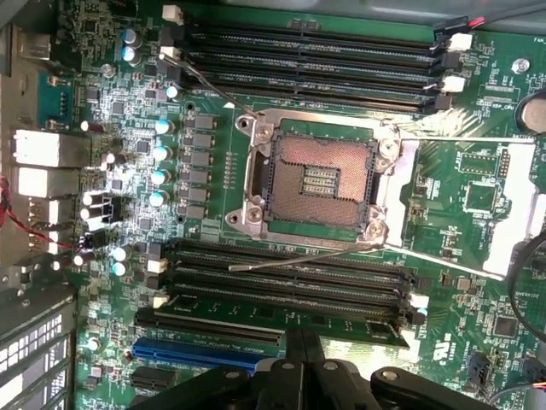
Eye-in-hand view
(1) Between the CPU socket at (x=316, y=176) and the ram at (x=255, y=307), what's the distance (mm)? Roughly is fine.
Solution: 85 mm
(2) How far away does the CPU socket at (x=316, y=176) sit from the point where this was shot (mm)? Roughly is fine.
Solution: 196 mm
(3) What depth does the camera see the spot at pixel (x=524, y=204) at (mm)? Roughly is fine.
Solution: 142 mm
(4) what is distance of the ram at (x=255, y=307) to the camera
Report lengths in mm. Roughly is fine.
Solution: 197 mm
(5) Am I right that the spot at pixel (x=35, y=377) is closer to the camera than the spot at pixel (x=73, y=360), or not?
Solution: Yep
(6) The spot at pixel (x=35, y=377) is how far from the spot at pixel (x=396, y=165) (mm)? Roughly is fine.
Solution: 235 mm
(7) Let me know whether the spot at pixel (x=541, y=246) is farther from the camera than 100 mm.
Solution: Yep
